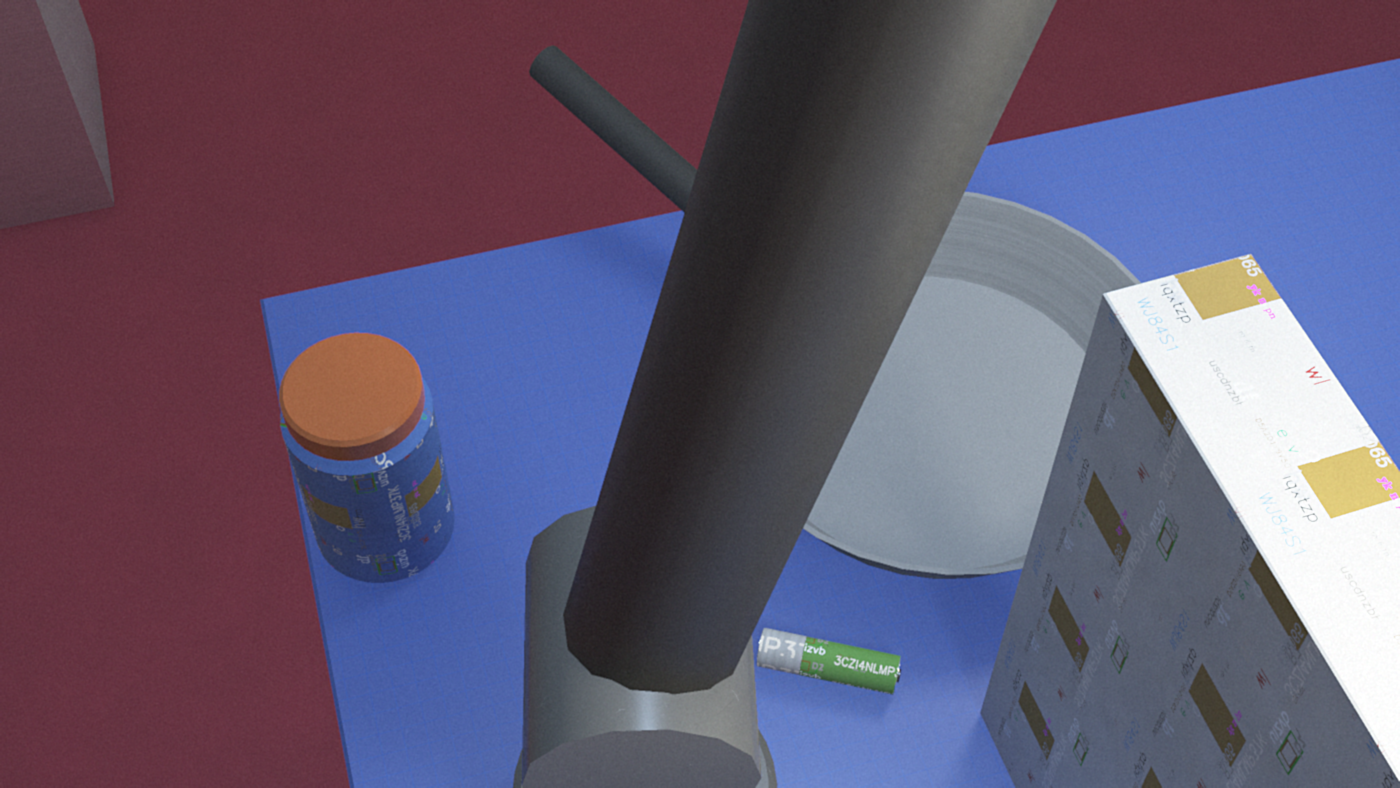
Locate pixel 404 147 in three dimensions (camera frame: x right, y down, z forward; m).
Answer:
(-0.336, -0.281, 2.030)

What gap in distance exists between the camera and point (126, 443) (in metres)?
1.786

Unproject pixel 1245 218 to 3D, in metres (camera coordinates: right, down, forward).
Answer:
(0.308, -0.099, 1.007)

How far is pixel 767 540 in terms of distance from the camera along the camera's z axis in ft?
1.809

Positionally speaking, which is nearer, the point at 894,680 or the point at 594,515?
the point at 594,515

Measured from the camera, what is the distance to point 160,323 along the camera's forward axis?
187.7cm

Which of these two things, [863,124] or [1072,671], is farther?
[1072,671]

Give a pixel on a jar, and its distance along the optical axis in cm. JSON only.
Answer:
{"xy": [367, 456], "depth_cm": 77.8}

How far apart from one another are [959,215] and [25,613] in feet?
3.581

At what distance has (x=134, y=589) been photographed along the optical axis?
1687 mm

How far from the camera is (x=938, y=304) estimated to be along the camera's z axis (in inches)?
37.95

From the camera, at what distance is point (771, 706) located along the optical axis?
82.6cm

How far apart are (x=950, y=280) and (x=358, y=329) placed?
0.322 metres

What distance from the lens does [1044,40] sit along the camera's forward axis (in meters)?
2.140

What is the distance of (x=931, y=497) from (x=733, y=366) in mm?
427

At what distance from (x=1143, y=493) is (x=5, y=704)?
1.310 meters

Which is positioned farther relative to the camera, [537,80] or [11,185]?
[11,185]

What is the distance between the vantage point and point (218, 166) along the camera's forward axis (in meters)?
2.011
